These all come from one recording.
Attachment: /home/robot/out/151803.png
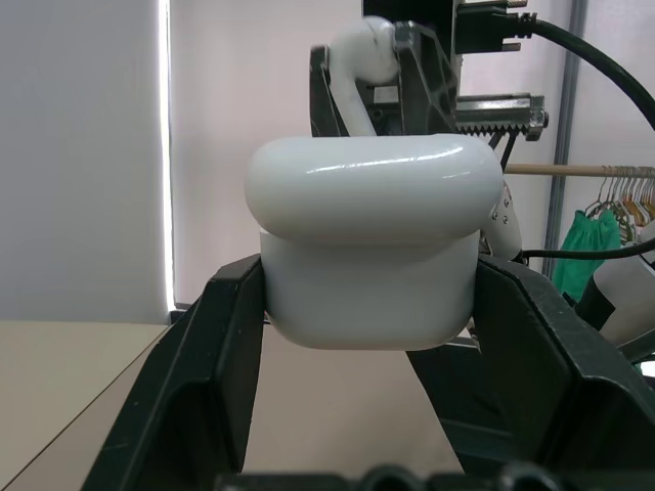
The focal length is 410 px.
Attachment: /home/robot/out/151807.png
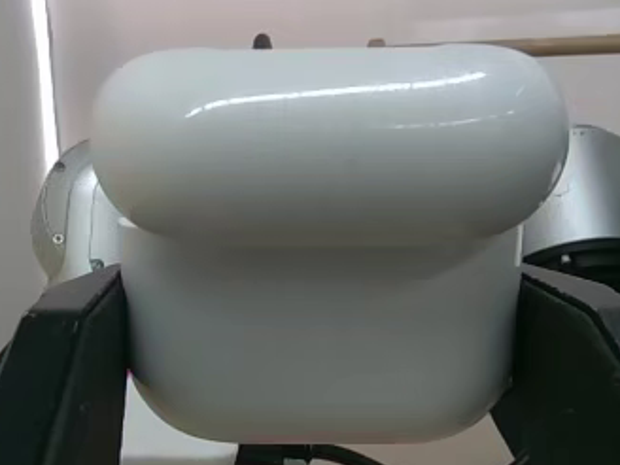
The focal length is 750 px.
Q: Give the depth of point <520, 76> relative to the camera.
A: 7.9 centimeters
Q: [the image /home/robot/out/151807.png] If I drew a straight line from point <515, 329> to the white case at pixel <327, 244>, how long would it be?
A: 2.9 centimeters
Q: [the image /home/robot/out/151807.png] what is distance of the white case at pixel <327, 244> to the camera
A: 8.5 centimeters
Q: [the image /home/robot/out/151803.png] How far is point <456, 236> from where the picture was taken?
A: 7.9 centimeters
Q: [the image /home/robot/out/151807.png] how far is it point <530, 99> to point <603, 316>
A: 2.4 centimeters
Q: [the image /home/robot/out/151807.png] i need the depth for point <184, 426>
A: 9.6 centimeters
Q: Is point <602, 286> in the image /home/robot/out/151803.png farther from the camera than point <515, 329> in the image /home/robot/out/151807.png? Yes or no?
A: yes
